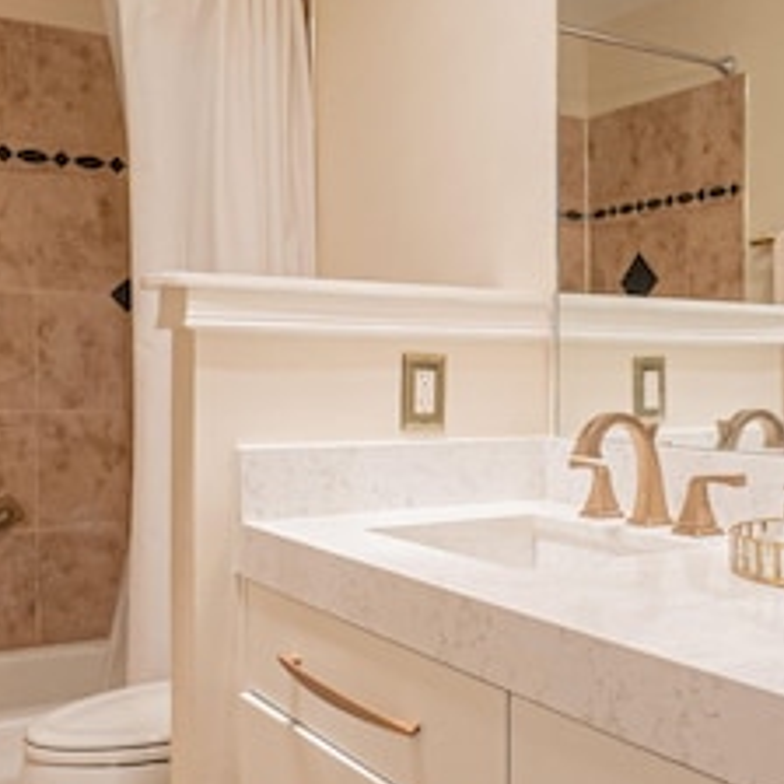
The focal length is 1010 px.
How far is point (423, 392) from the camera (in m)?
1.755
